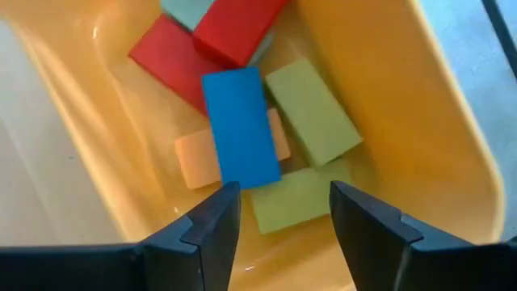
Shifting the red bar seen at (164, 52) onto where the yellow-orange block seen at (195, 145) is means going, along the camera's axes, 0.018 m to the right, 0.052 m down and 0.003 m back.
the on-screen vertical direction for getting the blue block seen at (232, 87) to the yellow-orange block seen at (195, 145) is down
